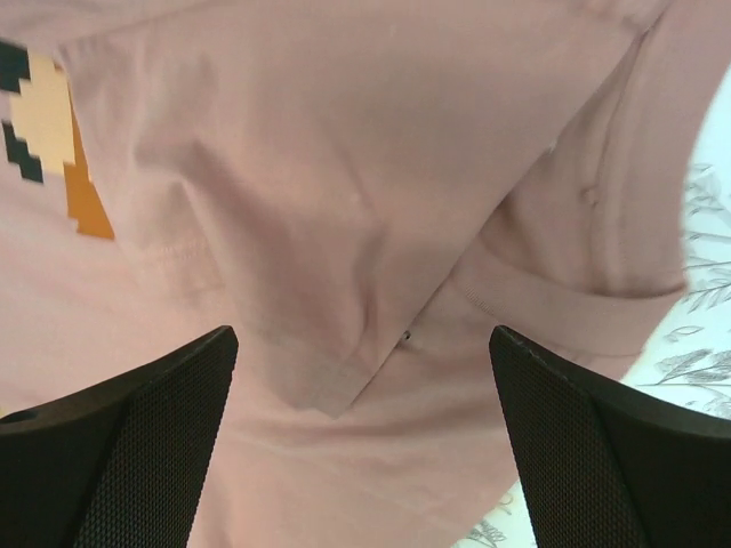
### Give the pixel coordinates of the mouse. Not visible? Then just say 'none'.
none

